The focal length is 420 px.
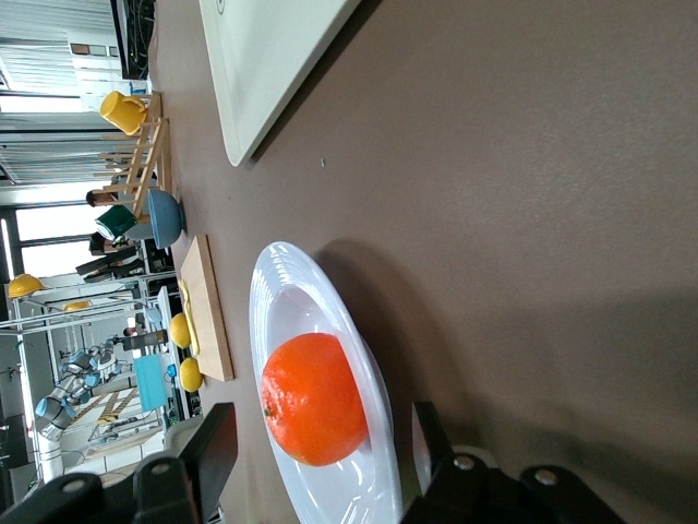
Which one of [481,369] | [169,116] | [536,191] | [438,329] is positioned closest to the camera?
[536,191]

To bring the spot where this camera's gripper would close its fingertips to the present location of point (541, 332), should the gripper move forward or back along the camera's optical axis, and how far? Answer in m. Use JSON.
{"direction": "back", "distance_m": 0.018}

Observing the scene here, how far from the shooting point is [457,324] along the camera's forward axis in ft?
0.60

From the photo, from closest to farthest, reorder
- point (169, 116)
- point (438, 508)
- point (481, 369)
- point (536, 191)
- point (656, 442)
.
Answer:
point (438, 508) → point (656, 442) → point (536, 191) → point (481, 369) → point (169, 116)

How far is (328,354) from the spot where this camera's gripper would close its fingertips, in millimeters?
65

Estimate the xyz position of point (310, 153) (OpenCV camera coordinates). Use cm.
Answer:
(-2.8, -7.5, 28.9)

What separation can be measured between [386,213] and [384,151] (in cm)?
3.1

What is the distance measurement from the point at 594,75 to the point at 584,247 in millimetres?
49

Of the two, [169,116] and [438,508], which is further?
[169,116]

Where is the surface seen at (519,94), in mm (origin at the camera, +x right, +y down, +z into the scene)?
(56, -56, 139)

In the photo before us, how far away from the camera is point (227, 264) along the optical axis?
586 mm

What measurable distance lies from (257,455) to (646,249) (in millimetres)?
603

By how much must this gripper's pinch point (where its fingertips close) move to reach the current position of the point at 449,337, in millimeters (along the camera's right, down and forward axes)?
(55, -27, 25)

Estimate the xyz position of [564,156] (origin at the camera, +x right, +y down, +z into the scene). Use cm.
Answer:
(6.5, -3.3, 12.9)

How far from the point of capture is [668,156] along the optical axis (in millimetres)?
105

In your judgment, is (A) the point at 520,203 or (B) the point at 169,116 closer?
(A) the point at 520,203

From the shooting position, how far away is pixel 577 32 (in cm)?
12.0

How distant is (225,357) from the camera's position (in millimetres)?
670

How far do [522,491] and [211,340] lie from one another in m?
0.69

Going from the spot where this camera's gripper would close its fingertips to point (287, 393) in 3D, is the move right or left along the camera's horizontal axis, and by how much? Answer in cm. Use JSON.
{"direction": "left", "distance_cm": 2.3}

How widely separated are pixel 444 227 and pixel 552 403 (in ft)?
0.26

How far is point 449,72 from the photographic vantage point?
16.5 centimetres

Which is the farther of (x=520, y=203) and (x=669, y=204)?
(x=520, y=203)

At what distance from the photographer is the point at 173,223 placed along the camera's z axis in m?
0.91

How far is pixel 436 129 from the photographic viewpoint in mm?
176

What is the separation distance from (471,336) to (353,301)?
101 millimetres

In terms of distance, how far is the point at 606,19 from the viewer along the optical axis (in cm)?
11.2
